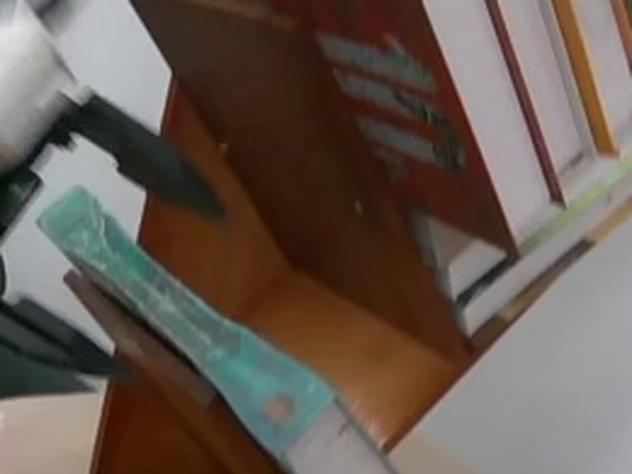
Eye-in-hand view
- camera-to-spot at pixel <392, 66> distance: 378 millimetres
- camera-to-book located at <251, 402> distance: 381 millimetres
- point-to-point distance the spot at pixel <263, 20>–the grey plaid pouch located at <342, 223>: not in view
